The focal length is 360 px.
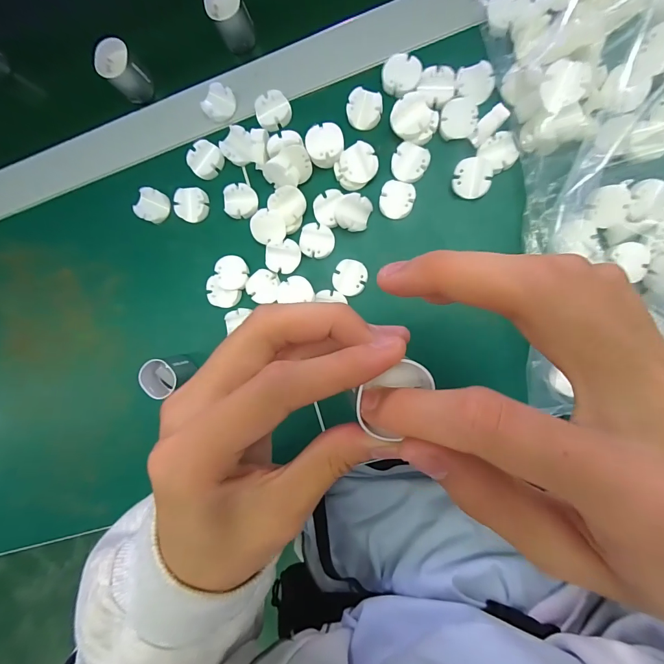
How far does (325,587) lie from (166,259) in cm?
34.1

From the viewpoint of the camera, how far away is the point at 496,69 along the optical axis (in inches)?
10.11

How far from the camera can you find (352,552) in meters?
0.35

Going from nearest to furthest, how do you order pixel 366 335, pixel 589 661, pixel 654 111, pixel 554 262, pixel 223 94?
1. pixel 554 262
2. pixel 366 335
3. pixel 589 661
4. pixel 654 111
5. pixel 223 94

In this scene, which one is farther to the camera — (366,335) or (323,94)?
(323,94)

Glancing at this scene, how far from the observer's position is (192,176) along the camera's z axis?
0.30 meters

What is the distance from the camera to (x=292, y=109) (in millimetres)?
288

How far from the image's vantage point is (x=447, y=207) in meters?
0.28

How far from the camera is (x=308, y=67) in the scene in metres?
0.29

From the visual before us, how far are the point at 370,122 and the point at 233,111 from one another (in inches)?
4.42

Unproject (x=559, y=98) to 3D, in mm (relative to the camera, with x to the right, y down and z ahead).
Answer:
(143, -147, 228)

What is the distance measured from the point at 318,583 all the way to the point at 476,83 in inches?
17.94

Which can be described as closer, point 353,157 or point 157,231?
point 353,157

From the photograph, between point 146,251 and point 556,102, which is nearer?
point 556,102

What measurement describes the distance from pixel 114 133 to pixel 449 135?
0.28 m

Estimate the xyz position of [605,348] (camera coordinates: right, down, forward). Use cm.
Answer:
(7.0, 0.4, 9.2)

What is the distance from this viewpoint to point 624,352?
9.2 centimetres

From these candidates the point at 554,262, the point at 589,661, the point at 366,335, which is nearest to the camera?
the point at 554,262

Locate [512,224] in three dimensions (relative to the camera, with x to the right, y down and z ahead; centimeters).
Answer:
(13.4, -8.0, 26.9)

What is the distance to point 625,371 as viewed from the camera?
0.302 feet

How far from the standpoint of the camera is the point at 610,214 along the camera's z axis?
249mm

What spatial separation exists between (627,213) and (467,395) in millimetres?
244
